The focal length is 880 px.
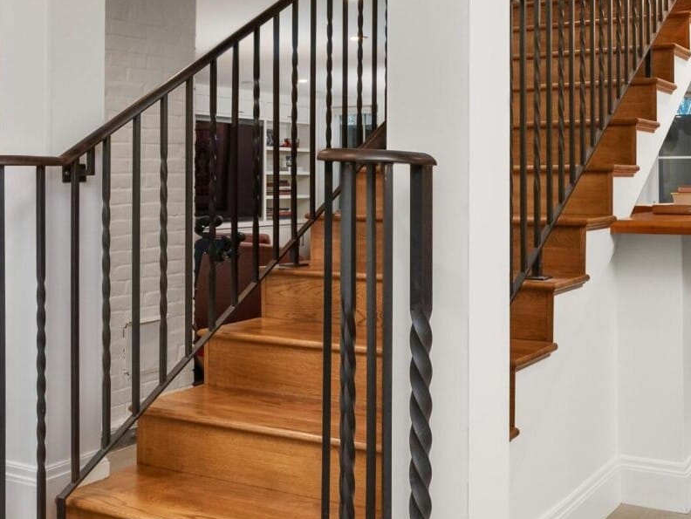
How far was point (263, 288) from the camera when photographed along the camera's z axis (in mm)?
3497

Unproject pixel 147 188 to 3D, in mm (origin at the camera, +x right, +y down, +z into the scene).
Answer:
(-978, -361, 4587)

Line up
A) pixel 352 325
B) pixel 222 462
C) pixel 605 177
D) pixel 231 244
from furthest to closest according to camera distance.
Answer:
pixel 231 244 → pixel 605 177 → pixel 222 462 → pixel 352 325

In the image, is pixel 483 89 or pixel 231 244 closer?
pixel 483 89

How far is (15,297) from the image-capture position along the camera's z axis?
111 inches

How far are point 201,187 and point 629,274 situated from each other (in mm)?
2658

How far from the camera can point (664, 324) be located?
3.35m

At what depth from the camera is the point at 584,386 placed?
3137 mm

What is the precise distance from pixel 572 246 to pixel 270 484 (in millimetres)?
1325

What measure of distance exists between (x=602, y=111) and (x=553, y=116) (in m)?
0.22

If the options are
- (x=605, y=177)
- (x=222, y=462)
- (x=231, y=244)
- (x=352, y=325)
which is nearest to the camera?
(x=352, y=325)

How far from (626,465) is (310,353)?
1396 mm

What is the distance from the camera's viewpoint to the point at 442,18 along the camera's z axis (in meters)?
1.85

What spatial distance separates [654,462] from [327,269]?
2182 millimetres

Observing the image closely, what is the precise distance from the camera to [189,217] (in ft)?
10.1

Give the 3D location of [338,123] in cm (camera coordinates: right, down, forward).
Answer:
(-7, -158, 1022)

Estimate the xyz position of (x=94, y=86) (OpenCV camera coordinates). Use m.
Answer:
(-0.76, -0.53, 2.81)

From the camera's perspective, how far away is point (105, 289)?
2.73 meters

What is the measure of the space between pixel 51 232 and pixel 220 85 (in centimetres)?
738

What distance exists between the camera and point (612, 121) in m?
3.60

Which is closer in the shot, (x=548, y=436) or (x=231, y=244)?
(x=548, y=436)

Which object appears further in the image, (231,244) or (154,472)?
(231,244)

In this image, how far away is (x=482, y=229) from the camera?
74.5 inches
